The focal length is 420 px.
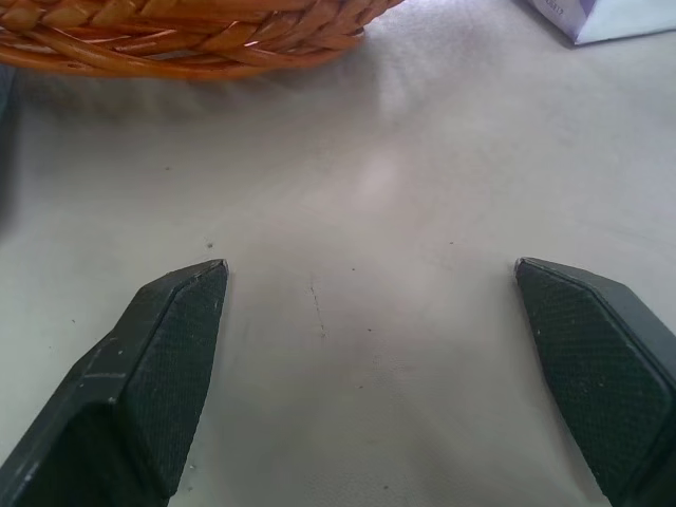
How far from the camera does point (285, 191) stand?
12.2cm

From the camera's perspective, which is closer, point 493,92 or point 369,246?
point 369,246

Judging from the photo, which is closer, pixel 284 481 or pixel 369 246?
pixel 284 481

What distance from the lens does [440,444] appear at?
0.086 meters

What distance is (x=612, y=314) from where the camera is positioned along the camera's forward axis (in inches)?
2.70

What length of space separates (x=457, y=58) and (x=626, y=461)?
0.494 feet

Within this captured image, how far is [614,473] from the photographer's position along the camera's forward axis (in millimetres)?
67

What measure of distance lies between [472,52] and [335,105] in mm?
68

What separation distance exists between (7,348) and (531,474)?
0.385 feet

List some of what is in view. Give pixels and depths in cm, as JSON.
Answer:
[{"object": "orange basket", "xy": [190, 36], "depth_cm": 11.4}]

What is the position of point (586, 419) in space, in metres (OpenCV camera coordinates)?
(0.044, 0.029, 0.073)

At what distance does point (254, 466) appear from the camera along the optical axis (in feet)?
0.273

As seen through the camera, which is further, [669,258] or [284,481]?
[669,258]

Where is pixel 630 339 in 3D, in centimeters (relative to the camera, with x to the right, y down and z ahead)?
(4.6, 1.3, 6.4)

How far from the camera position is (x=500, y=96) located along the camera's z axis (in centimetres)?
15.2

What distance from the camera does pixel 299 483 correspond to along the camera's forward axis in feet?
0.268

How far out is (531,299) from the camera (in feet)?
0.299

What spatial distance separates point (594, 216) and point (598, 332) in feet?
0.208
